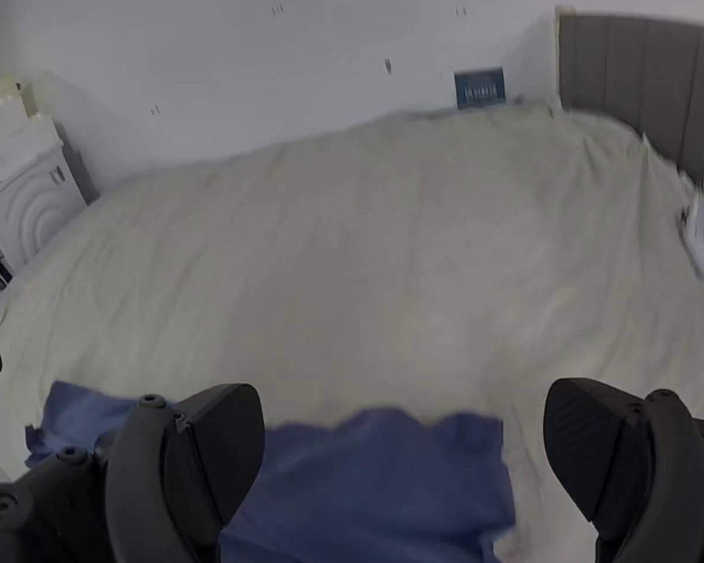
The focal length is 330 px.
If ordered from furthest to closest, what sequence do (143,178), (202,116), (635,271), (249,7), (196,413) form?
(143,178) → (202,116) → (249,7) → (635,271) → (196,413)

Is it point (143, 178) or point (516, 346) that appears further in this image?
point (143, 178)

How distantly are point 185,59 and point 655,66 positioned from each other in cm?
144.3

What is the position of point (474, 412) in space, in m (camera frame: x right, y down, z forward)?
(0.109, 0.126, 0.284)

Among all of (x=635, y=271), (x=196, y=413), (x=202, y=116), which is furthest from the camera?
(x=202, y=116)

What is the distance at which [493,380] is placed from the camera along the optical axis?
0.301 m

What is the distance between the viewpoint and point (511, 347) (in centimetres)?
31.9

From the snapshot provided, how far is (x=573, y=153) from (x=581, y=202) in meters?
0.184

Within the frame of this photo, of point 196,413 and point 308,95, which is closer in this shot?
point 196,413

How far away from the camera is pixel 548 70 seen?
2.809 ft

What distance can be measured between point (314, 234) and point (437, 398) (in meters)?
0.348

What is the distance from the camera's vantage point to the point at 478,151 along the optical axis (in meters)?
0.632

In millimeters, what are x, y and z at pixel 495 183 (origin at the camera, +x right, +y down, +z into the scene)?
(249, -169, 527)

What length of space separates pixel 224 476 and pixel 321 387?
27.8 centimetres

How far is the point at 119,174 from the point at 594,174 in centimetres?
184.8

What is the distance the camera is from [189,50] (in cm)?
95.4

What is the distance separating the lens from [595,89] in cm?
58.8

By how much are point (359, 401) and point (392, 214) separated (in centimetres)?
32.3

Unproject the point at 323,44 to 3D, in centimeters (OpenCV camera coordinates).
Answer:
(-12.5, -77.8, 92.0)

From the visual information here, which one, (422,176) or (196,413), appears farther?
(422,176)

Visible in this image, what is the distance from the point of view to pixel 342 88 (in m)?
1.020

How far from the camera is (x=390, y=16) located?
2.732 feet

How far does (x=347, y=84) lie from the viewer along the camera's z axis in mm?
1007
